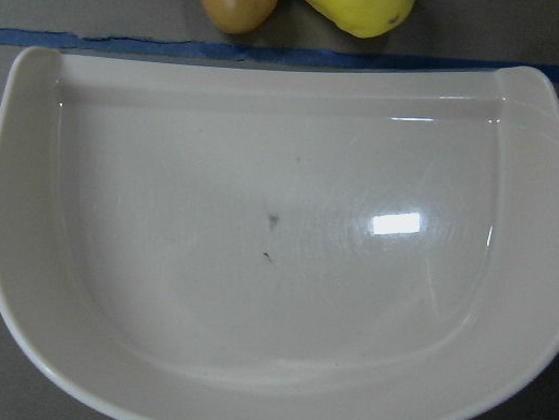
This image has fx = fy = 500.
the depth at pixel column 77, row 286 (cm)? Answer in a sentence. -> From where the picture was taken, pixel column 77, row 286 is about 22.1cm away.
the depth at pixel column 290, row 100 (cm)? Answer in a sentence. -> From where the picture was taken, pixel column 290, row 100 is about 25.0cm away.
the depth at pixel column 106, row 155 (cm)? Answer in a sentence. -> From where the picture was taken, pixel column 106, row 155 is about 23.8cm away.
